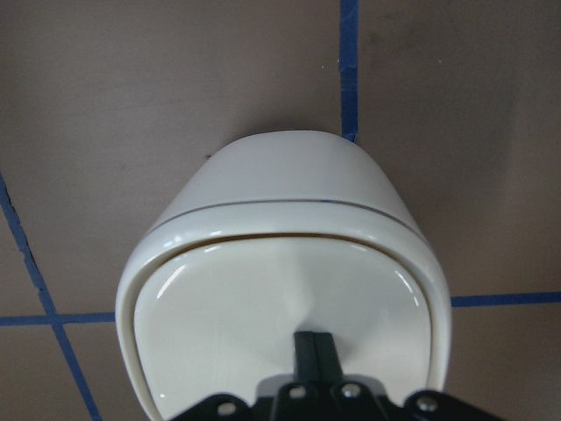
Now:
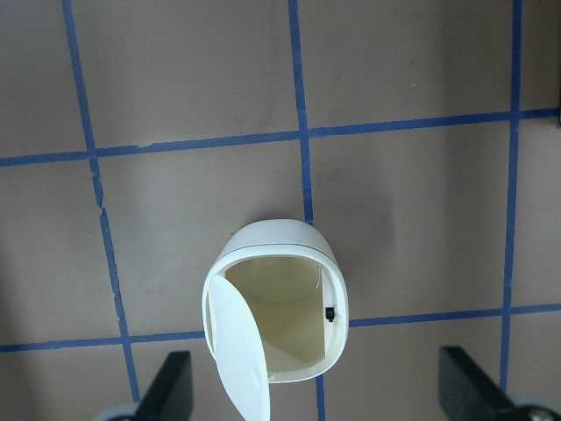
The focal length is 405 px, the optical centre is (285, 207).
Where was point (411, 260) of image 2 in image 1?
[531, 206]
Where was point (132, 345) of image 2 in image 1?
[66, 327]
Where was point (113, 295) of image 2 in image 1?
[21, 255]
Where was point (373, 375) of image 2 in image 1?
hidden
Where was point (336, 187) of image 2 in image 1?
[408, 66]
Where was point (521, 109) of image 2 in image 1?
out of view
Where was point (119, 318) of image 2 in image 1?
[38, 289]
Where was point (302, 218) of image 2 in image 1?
[338, 129]
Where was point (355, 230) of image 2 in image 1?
[436, 151]
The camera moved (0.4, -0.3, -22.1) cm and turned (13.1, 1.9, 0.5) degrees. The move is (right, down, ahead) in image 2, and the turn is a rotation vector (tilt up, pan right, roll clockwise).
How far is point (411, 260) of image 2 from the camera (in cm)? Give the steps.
In image 1: (531, 206)
Lens distortion: small
Corrected for the turn = (531, 206) rotated by (-13.1, -1.9, -0.5) degrees = (519, 297)
Shift in x = 519 - 411 = 108 px
Pixels from centre = 519 - 285 = 234 px
Depth = (focal length * move right - pixels from centre * move ahead) / shift = (405 * 0.4 - 234 * (-22.1)) / 108 = (162 - (-5171.4)) / 108 = 5333.4 / 108 = 49.4 cm
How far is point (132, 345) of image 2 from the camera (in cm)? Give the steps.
In image 1: (66, 327)
Lens distortion: small
Corrected for the turn = (66, 327) rotated by (-13.1, -1.9, -0.5) degrees = (26, 443)
Shift in x = 26 - 132 = -106 px
Pixels from centre = 26 - 285 = -259 px
Depth = (focal length * move right - pixels from centre * move ahead) / shift = (405 * 0.4 - (-259) * (-22.1)) / (-106) = (162 - 5723.9) / (-106) = -5561.9 / (-106) = 52.5 cm
